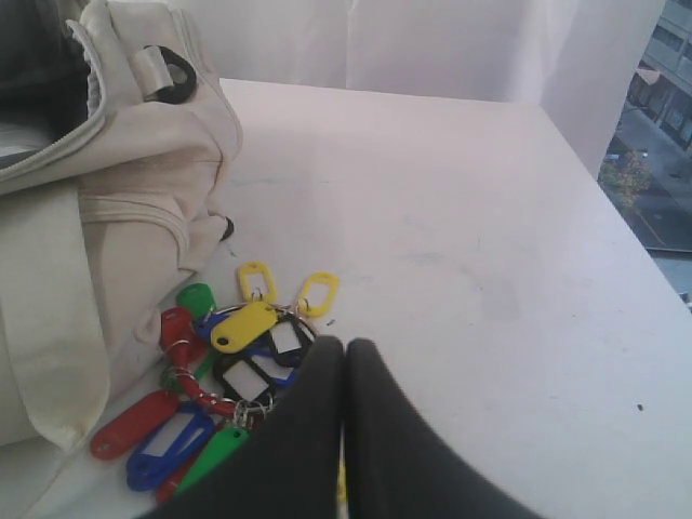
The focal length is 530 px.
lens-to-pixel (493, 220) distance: 46 cm
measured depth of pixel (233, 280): 38 cm
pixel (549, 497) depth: 26 cm
